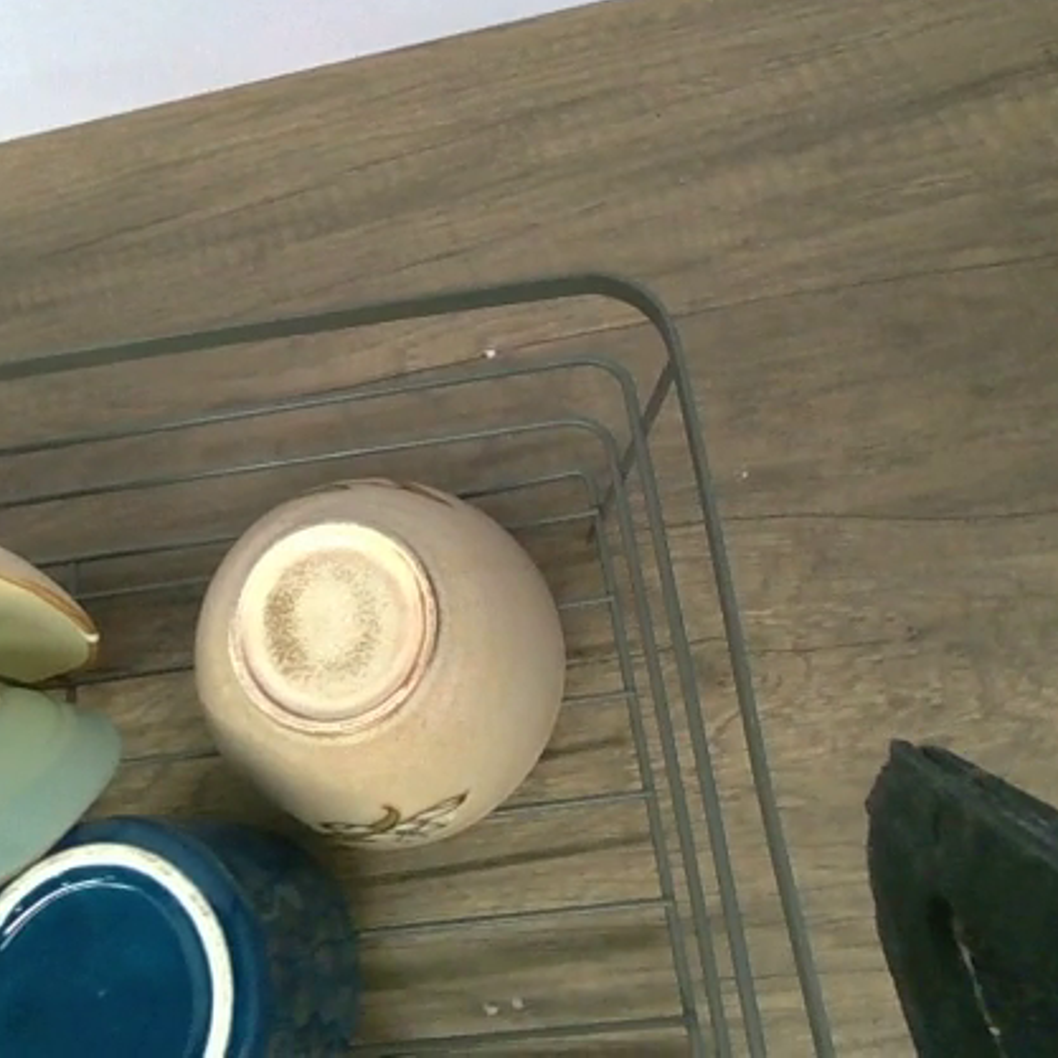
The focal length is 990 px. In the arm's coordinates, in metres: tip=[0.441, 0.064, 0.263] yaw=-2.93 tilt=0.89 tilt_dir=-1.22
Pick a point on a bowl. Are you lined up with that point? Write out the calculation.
Bowl: pixel (379, 660)
Where the gripper would land if lowered straight down: (534, 881)
Error right in the image ≈ -0.035 m
Error up in the image ≈ 0.052 m
Image right, in the arm's axes = (cos(yaw), sin(yaw)) = (cos(-2.93), sin(-2.93)) = (-0.978, -0.210)
Image up, in the arm's axes = (-sin(yaw), cos(yaw)) = (0.210, -0.978)
Move = error right · image right + error up · image up = -0.035 · (-0.978, -0.210) + 0.052 · (0.210, -0.978) = (0.045, -0.044) m
Goal = tip + move = (0.441, 0.064) + (0.045, -0.044) = (0.486, 0.020) m
Distance to move = √(0.045² + (-0.044)²) = 0.063 m
Lined up (within 0.02 m)? 0.063 ≥ 0.02, so no
